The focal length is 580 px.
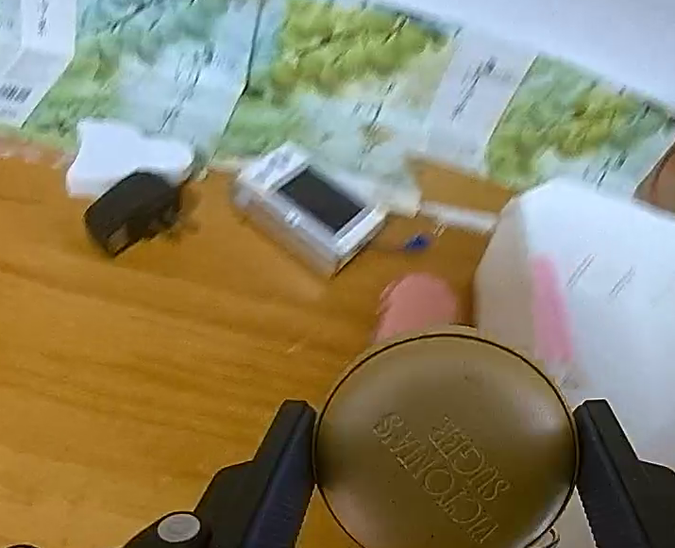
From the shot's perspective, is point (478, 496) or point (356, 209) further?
point (356, 209)

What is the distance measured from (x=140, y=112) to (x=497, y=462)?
15.68 inches

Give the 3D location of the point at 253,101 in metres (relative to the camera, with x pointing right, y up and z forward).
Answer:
(-0.071, 0.138, 0.452)

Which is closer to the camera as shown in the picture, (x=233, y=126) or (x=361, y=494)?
(x=361, y=494)

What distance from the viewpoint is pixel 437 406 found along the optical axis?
0.104 meters

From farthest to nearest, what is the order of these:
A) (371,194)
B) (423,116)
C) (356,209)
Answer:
(423,116) → (371,194) → (356,209)

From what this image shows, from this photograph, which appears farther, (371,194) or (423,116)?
(423,116)

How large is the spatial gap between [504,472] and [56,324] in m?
0.278

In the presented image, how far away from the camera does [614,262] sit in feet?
1.253

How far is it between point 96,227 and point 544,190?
0.275 m

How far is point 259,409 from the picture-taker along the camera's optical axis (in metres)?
0.303

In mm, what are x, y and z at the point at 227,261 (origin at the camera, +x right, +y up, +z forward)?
(-69, 7, 356)

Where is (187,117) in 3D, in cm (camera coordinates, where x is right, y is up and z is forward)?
(-11.8, 11.7, 42.4)

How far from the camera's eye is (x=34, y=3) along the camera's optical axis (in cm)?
40.3

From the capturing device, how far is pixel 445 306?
35.1cm

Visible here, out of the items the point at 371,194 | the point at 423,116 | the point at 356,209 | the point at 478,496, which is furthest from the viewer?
the point at 423,116

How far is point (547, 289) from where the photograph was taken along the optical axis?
369 mm

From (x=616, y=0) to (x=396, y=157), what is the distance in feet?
0.693

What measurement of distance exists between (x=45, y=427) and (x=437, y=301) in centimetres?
23.9

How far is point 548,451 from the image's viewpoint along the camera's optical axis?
0.101 m

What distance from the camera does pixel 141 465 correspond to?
269 millimetres

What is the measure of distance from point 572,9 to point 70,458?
433 millimetres

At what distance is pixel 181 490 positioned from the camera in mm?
266
